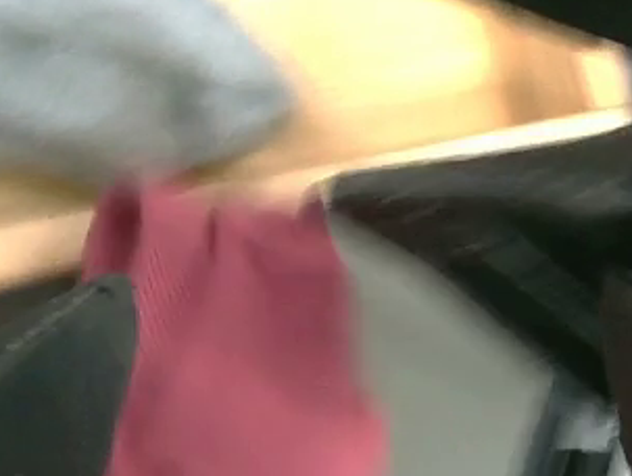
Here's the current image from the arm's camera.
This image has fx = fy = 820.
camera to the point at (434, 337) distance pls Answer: Roughly 36.0 centimetres.
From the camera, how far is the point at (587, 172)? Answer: The camera is 13.6 centimetres from the point at (587, 172).
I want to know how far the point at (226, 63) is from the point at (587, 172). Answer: My estimate is 17.4 centimetres.
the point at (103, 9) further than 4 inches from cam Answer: yes
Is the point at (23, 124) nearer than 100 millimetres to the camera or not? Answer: no
